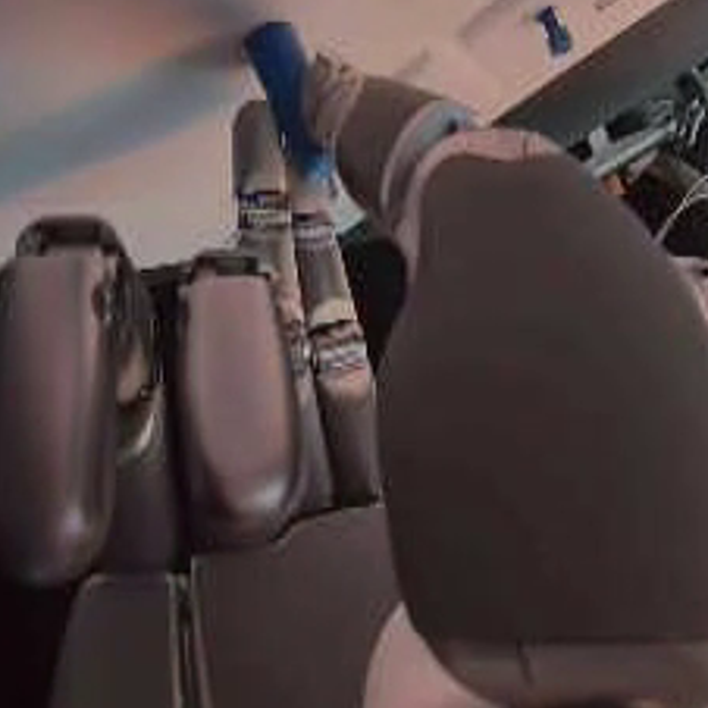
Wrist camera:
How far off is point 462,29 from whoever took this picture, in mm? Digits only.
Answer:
168
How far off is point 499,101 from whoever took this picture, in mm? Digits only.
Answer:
276
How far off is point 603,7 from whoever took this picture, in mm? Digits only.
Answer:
188
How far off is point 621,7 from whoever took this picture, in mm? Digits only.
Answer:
200
